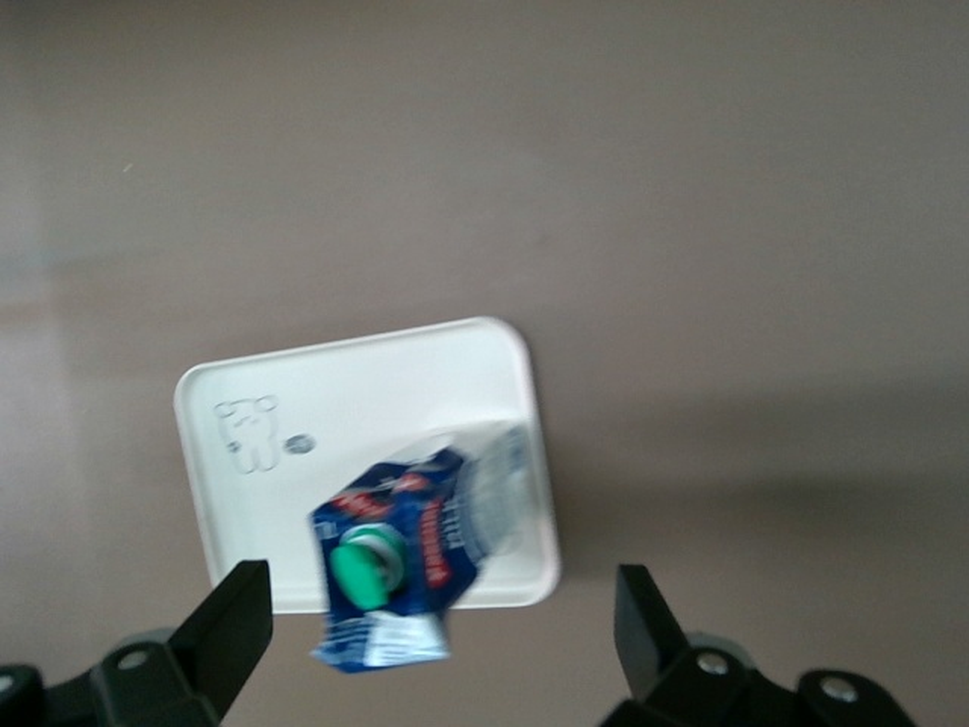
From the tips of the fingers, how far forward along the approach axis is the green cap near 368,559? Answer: Looks like 3.6 in.
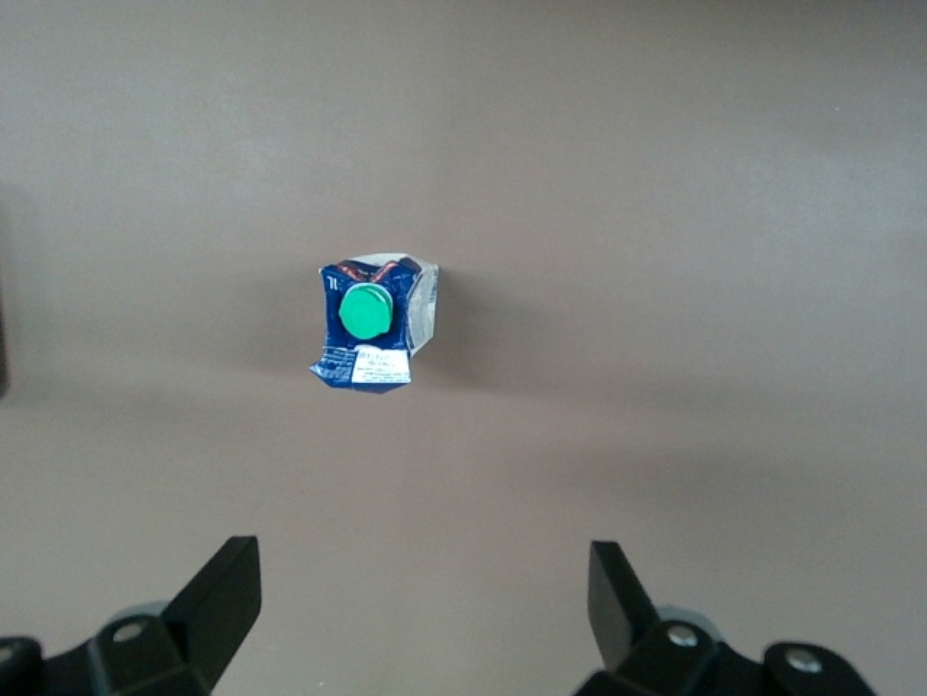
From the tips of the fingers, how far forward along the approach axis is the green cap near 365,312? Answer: Looks like 7.2 in.
